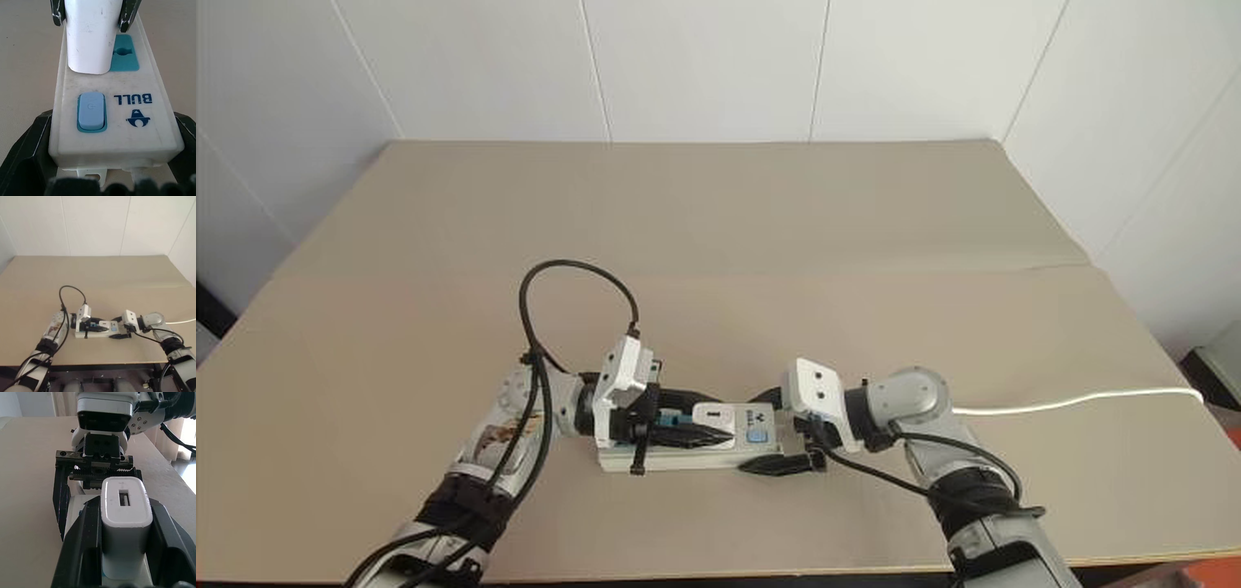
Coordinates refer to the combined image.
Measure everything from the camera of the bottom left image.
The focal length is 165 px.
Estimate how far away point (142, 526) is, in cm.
6.7
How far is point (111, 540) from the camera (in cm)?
7.2
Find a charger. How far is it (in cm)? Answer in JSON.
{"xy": [123, 526], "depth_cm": 6.7}
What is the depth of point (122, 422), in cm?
13.4
